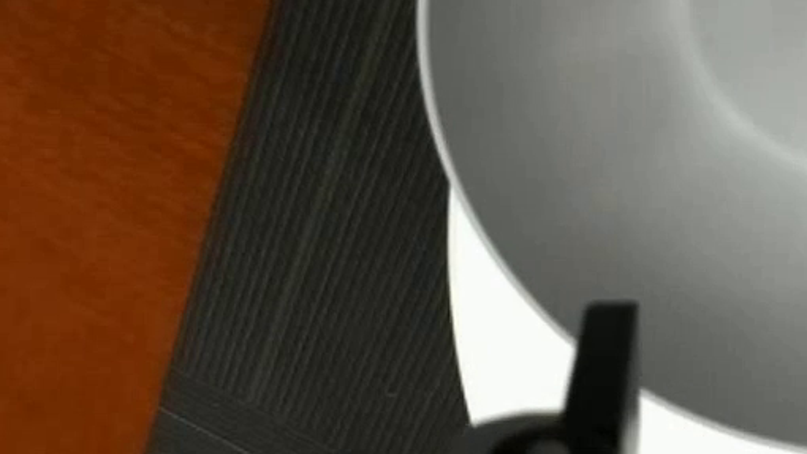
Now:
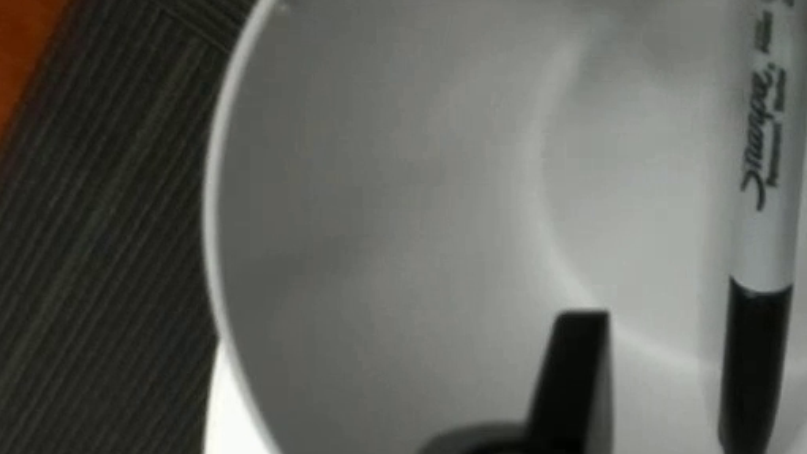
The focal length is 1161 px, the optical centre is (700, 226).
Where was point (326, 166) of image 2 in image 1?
[516, 33]
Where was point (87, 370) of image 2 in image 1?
[346, 299]
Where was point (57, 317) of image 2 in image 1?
[314, 254]
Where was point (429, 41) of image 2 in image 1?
out of view
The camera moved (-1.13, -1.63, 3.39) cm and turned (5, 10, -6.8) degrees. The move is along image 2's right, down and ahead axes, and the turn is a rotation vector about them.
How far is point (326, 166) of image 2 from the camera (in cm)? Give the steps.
Same point in image 1: (516, 33)
Lens distortion: small
Without the rotation = (516, 33) rotated by (-5, -10, 6.8) degrees = (323, 97)
Shift in y = 97 - 166 = -69 px
Pixels from centre = 97 - 226 = -129 px
Depth = (focal length * move down - pixels from centre * move ahead) / shift = (1161 * (-1.63) - (-129) * 3.39) / (-69) = (-1892.43 - (-437.31)) / (-69) = -1455.12 / (-69) = 21.1 cm
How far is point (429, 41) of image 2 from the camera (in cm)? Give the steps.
Same point in image 1: out of view, so can't triangulate
Depth ≈ 21.1 cm
